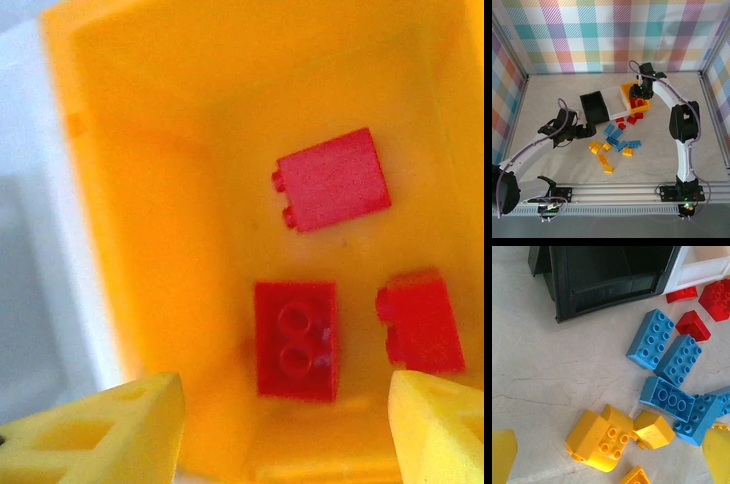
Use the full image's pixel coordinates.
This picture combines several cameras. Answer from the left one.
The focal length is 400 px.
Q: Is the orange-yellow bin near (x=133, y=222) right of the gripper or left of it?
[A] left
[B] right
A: [A]
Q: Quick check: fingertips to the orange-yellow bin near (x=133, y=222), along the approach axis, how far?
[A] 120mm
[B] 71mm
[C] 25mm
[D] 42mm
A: [D]
